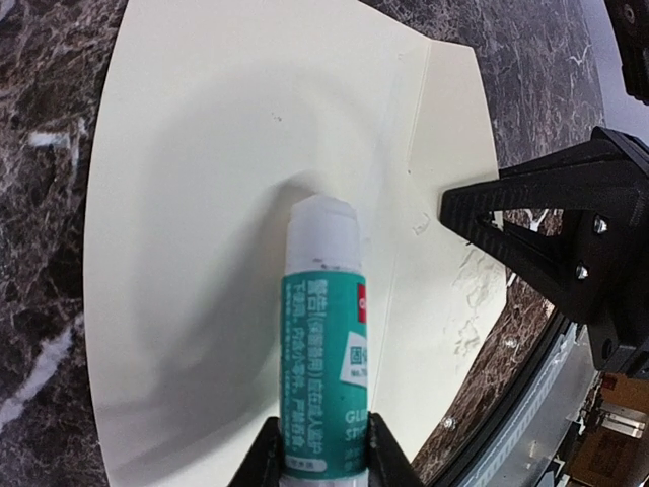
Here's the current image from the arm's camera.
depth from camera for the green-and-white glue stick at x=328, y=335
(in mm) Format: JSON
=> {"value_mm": 80}
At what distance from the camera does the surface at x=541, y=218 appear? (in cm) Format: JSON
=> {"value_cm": 23.0}
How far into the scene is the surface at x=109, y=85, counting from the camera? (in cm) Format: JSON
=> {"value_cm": 7.2}
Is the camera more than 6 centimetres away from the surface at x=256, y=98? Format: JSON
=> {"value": true}
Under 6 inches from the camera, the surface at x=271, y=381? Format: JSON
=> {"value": true}
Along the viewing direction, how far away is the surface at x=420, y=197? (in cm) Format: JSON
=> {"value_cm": 13.6}
